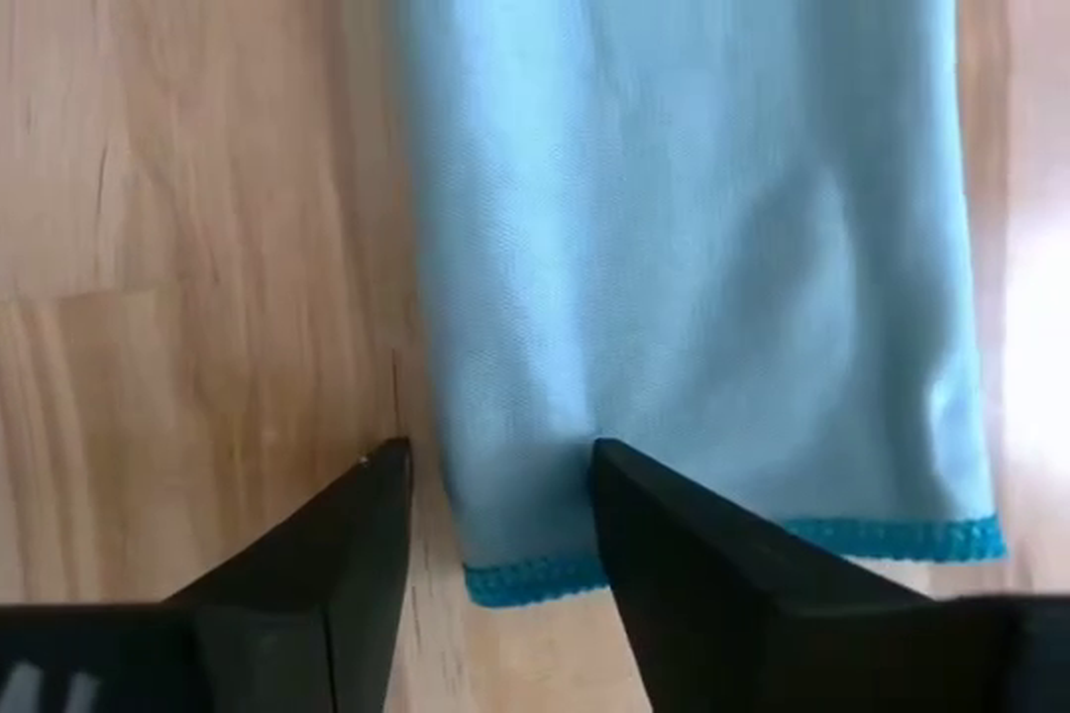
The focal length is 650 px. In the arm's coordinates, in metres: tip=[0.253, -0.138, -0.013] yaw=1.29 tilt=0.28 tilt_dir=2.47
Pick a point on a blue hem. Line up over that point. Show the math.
Blue hem: at (539, 581)
Going straight down, the gripper lands at: (510, 471)
Error right in the image ≈ 0.005 m
Error up in the image ≈ -0.018 m
Image right, in the arm's axes = (cos(yaw), sin(yaw)) = (cos(1.29), sin(1.29)) = (0.277, 0.961)
Image up, in the arm's axes = (-sin(yaw), cos(yaw)) = (-0.961, 0.277)
Move = error right · image right + error up · image up = 0.005 · (0.277, 0.961) + (-0.018) · (-0.961, 0.277) = (0.019, 0.000) m
New position = tip + move = (0.253, -0.138) + (0.019, 0.000) = (0.272, -0.138) m
Length of the move = √(0.019² + 0.000²) = 0.019 m
Lined up to begin with (within 0.02 m)? 0.019 < 0.02, so yes
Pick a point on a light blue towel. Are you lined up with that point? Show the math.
Light blue towel: at (698, 288)
Going straight down, the gripper lands at: (510, 471)
Error right in the image ≈ 0.033 m
Error up in the image ≈ 0.031 m
Image right, in the arm's axes = (cos(yaw), sin(yaw)) = (cos(1.29), sin(1.29)) = (0.277, 0.961)
Image up, in the arm's axes = (-sin(yaw), cos(yaw)) = (-0.961, 0.277)
Move = error right · image right + error up · image up = 0.033 · (0.277, 0.961) + 0.031 · (-0.961, 0.277) = (-0.021, 0.040) m
New position = tip + move = (0.253, -0.138) + (-0.021, 0.040) = (0.232, -0.098) m
Length of the move = √((-0.021)² + 0.040²) = 0.045 m
Lined up (within 0.02 m)? 0.045 ≥ 0.02, so no
